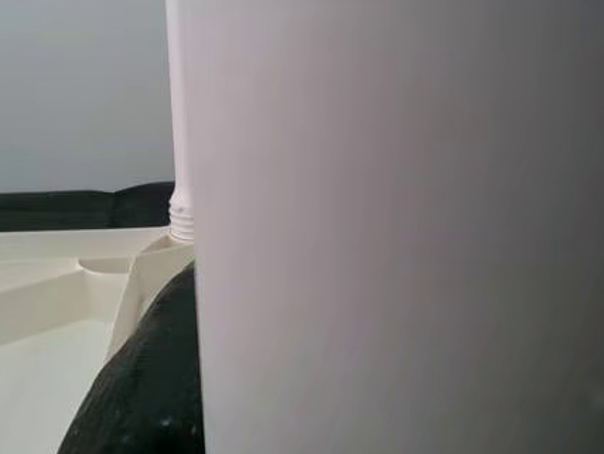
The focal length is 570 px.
How much distance lies between the surface at <238, 292> and the surface at <255, 426>, point to point, in inches?
=> ~0.6 inches
How much distance lies between the surface at <575, 74> and the surface at <509, 383>, point to point, in inches?
=> ~1.2 inches
How much distance lies between the surface at <225, 102> and the surface at <227, 47>, point to point, in inches?
=> ~0.2 inches
Camera-to-surface at <225, 102> range, in inches?
=> ~2.3 inches
Work out how far the surface at <255, 426> is from the camera's viewpoint. Give it in inches.
=> ~2.5 inches
From this vantage point, how far off is the surface at <575, 74>, in inches?
=> ~1.9 inches
